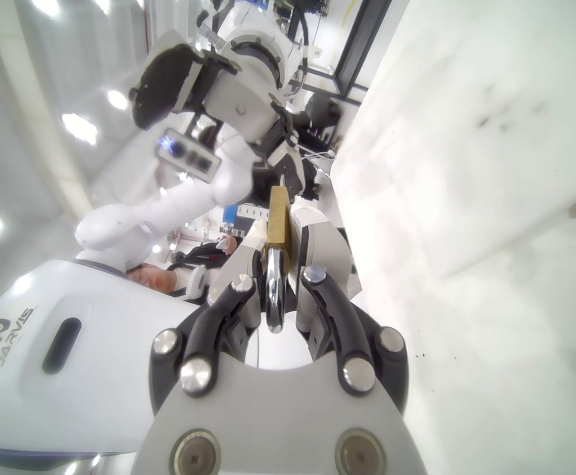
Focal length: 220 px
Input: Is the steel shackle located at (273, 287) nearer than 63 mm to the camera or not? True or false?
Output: false
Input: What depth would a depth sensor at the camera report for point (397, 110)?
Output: The distance from the camera to point (397, 110) is 328 mm.
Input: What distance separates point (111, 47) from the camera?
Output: From the lens, point (111, 47) is about 3323 mm away.
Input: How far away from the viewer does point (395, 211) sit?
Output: Point (395, 211) appears at a camera distance of 298 mm.
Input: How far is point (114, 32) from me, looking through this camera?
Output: The photo places point (114, 32) at a depth of 3269 mm.
